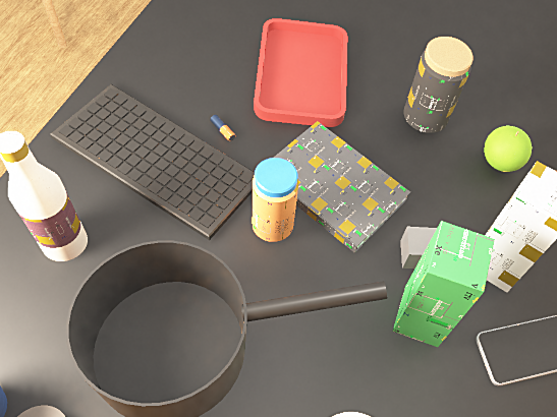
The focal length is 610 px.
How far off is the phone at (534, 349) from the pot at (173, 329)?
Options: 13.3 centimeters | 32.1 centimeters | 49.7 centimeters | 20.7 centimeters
49.7 centimeters
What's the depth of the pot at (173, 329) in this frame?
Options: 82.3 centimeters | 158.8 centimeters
82.3 centimeters
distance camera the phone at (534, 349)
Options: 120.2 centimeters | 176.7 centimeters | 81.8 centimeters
81.8 centimeters
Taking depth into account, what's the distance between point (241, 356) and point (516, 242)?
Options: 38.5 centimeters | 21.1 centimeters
38.5 centimeters
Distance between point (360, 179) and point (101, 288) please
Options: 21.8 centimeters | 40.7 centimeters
40.7 centimeters
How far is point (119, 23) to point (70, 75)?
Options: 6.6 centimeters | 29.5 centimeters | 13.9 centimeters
29.5 centimeters
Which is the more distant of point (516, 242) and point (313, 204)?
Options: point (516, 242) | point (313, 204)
point (313, 204)
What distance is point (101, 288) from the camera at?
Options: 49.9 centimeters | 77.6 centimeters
77.6 centimeters
